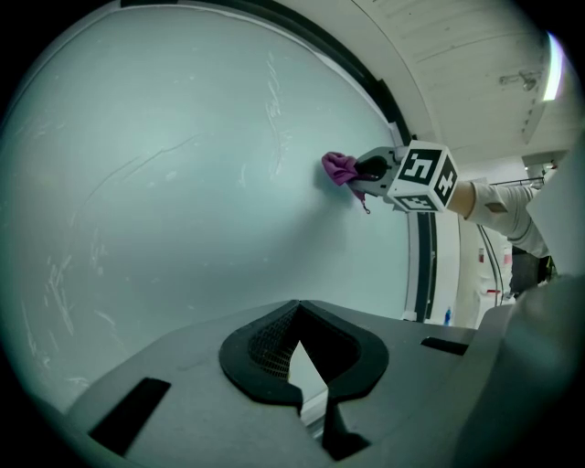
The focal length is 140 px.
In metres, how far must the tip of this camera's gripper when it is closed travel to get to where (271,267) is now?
0.094

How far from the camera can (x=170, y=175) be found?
0.413 feet

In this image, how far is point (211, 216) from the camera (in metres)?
0.154

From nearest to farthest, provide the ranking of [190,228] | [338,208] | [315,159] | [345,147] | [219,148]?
[190,228]
[219,148]
[315,159]
[338,208]
[345,147]

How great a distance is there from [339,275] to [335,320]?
218 millimetres

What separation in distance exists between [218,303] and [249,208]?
0.132 m

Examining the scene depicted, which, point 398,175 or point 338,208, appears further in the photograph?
point 338,208

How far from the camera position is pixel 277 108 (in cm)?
21.4

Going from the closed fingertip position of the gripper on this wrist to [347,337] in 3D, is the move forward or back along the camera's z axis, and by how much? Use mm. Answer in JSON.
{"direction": "back", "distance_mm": 52}

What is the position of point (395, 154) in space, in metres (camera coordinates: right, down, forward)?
(0.151, -0.117, 0.163)

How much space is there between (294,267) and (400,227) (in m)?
0.596

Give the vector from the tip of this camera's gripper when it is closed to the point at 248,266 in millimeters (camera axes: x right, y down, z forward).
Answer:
(-69, -8, 66)

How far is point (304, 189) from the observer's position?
0.237m

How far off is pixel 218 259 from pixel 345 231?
0.254 m

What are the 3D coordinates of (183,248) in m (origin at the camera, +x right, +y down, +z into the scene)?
(-0.128, 0.018, 0.134)

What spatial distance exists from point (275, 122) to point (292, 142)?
0.049 m

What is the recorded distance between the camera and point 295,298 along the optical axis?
0.214 m

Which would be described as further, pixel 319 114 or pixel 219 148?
pixel 319 114

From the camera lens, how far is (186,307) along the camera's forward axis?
129mm

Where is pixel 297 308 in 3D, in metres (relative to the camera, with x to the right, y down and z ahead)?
(0.002, 0.058, 0.096)

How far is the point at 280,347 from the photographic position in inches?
2.99

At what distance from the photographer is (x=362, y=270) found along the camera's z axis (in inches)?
12.97

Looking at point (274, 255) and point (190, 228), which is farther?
point (274, 255)

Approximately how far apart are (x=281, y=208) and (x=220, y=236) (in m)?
0.096

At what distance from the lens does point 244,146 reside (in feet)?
0.589

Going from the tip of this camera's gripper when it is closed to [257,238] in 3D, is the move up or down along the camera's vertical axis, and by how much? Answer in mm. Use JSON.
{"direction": "up", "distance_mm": 45}

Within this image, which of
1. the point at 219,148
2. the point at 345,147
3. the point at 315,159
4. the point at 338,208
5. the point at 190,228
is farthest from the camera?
the point at 345,147
